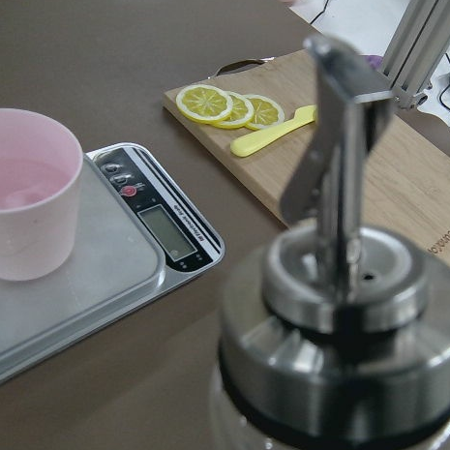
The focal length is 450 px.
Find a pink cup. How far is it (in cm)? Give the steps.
Pixel: (33, 158)
Edge pixels: (32, 112), (32, 278)
Span in the image = 278 − 112 = 166 px
Real span ≈ 10.0 cm
Depth = focal length × real span ÷ span in the image = 450 × 10.0 ÷ 166 = 27.1 cm
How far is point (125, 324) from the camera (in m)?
0.321
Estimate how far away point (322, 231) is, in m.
0.164
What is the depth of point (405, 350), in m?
0.164
